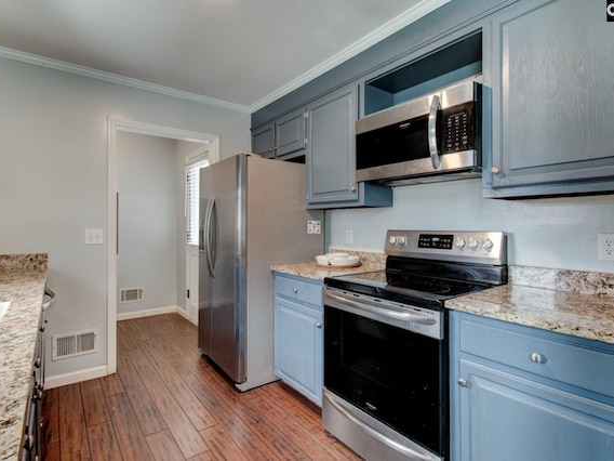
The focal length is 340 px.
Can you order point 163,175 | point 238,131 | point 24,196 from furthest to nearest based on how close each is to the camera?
point 163,175 > point 238,131 > point 24,196

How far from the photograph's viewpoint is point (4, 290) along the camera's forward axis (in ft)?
5.13

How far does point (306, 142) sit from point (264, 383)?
185cm

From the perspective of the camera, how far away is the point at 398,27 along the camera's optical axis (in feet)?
6.49

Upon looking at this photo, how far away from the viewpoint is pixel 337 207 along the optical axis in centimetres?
243

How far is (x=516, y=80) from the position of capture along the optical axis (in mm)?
1492

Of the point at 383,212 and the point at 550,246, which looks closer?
the point at 550,246

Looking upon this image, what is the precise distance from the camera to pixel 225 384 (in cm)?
253

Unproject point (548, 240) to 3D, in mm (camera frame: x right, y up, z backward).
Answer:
(1152, -49, -1635)

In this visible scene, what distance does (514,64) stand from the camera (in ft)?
4.91

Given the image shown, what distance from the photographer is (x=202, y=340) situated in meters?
2.99

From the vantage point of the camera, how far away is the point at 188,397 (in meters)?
2.33

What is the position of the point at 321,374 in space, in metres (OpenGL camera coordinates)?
(0.09, -0.88, -2.07)

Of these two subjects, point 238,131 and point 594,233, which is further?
point 238,131

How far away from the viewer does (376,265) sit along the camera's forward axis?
2442 mm

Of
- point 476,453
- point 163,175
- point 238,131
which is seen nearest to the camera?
point 476,453

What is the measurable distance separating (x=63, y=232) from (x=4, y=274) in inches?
18.5

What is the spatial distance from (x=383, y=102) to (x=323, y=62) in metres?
0.55

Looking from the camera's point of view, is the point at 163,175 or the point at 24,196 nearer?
the point at 24,196

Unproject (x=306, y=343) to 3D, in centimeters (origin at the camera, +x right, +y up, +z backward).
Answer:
(0, -73, -220)

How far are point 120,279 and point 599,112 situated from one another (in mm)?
4589

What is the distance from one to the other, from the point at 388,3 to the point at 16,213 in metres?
2.74

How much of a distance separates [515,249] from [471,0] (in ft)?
4.07
